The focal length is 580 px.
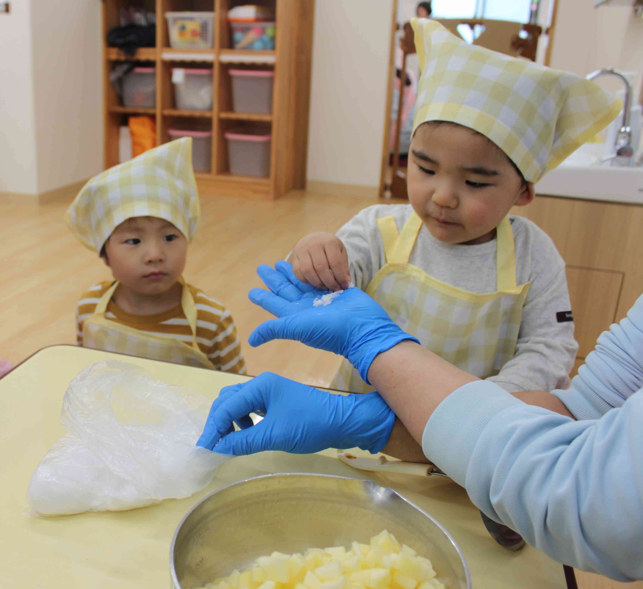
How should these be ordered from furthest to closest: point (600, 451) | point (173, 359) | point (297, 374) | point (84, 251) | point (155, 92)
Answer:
1. point (155, 92)
2. point (84, 251)
3. point (297, 374)
4. point (173, 359)
5. point (600, 451)

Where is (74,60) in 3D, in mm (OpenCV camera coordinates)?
(-1654, -1563, 3896)

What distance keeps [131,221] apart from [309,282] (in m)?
0.67

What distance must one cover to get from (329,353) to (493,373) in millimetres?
1188

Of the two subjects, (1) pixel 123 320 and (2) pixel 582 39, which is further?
(2) pixel 582 39

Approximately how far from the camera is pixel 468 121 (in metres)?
0.86

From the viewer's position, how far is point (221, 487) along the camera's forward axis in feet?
1.83

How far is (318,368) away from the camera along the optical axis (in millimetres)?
2076

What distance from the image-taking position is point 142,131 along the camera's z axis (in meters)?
4.33

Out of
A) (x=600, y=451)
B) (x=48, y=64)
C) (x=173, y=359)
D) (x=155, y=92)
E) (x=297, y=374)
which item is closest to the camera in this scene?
(x=600, y=451)

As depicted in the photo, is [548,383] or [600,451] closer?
[600,451]

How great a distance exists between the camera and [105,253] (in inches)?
56.5

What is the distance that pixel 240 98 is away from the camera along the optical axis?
423 cm

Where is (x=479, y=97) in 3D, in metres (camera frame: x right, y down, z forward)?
(0.23, -0.29, 0.87)

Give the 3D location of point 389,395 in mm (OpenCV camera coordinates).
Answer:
(75, 111, 643)

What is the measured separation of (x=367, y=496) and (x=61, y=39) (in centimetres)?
404

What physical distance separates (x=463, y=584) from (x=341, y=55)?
4532 mm

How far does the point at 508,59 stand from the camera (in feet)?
2.88

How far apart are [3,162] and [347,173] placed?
2.46 metres

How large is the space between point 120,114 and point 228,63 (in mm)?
954

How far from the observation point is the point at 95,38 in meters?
4.11

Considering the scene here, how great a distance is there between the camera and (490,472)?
0.48 meters

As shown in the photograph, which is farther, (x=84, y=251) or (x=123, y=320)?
(x=84, y=251)
